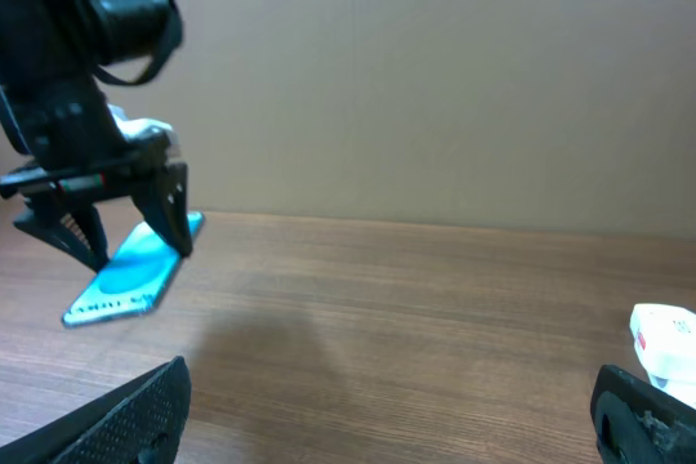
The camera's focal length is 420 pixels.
(1) Report the distance the white adapter @ x=686, y=352 lies ahead of the fingertips along the gripper's heading.
Solution: 16.0 centimeters.
(2) gripper has to go right for the white adapter @ x=686, y=352? Reply YES or NO.
Solution: YES.
